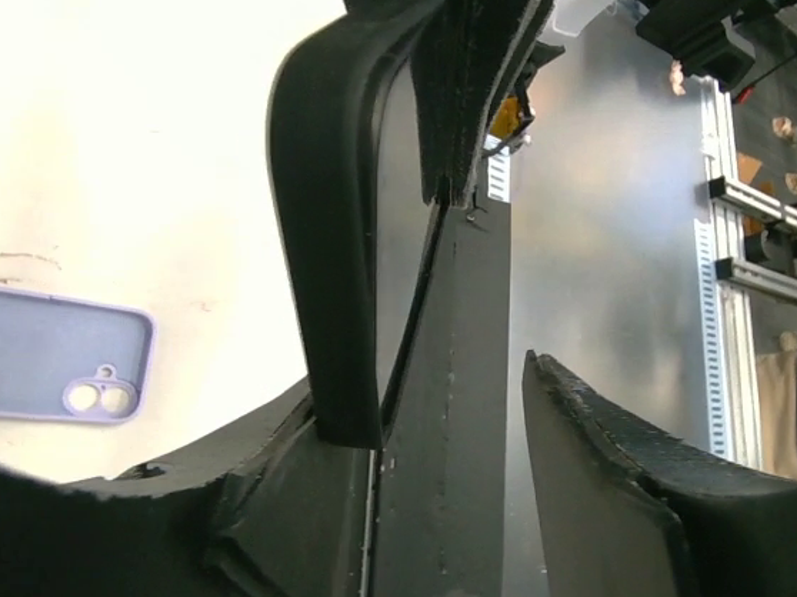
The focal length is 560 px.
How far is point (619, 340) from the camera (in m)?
0.64
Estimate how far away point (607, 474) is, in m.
0.07
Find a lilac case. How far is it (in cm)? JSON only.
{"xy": [67, 360], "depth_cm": 34.5}
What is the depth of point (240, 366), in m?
0.40
